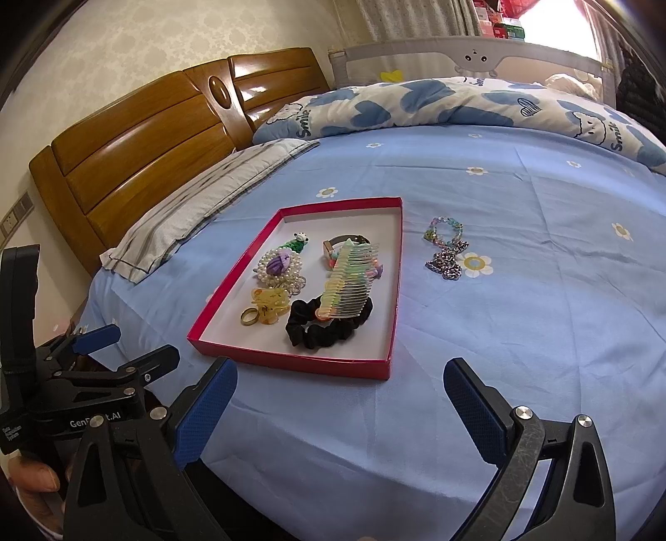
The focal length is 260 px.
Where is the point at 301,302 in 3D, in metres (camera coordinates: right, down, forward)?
(-0.037, 0.015, 0.253)

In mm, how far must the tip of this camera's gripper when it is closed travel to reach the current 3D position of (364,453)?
87

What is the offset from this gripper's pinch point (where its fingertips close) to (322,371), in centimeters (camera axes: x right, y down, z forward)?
(-1.4, 3.3, 7.5)

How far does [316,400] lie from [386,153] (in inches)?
24.58

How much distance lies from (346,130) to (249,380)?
937 millimetres

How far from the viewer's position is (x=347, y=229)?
383 millimetres

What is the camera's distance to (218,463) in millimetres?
179

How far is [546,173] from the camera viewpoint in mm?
386

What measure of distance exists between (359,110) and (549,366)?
0.97m

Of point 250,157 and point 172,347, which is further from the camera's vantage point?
point 250,157

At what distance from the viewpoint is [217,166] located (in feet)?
2.75

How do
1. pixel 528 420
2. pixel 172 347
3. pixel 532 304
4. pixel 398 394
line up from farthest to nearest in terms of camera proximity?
1. pixel 532 304
2. pixel 398 394
3. pixel 172 347
4. pixel 528 420

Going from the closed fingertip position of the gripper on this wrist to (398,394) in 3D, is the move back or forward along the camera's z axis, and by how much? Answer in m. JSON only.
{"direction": "forward", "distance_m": 0.053}

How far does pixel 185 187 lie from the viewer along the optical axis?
0.74 metres

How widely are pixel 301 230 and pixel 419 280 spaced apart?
219 mm

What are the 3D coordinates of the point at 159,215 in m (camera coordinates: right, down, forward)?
(-0.496, -0.197, 0.567)

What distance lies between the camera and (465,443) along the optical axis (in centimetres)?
13.8

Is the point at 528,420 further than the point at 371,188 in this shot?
No

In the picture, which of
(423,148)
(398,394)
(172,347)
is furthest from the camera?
(423,148)

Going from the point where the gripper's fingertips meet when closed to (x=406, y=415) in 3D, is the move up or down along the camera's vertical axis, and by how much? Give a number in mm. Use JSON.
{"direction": "down", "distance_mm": 58}

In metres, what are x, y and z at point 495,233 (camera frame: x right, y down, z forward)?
(0.216, -0.073, 0.300)

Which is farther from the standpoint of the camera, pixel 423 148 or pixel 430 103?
pixel 430 103

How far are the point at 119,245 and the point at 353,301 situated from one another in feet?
2.57

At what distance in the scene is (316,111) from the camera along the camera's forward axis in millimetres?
851

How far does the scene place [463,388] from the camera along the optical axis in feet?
0.29

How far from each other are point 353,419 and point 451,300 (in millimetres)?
150

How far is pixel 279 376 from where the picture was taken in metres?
0.22
